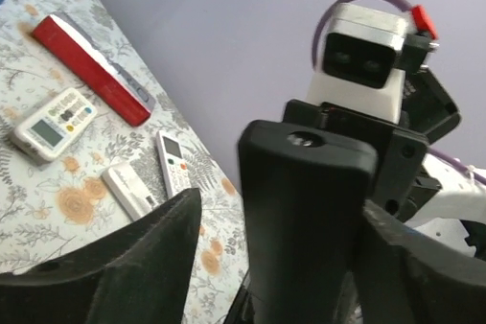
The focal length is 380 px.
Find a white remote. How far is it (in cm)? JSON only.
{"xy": [45, 134], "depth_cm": 39.8}
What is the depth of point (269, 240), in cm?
12.8
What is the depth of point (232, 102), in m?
0.786
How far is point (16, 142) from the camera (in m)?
0.378
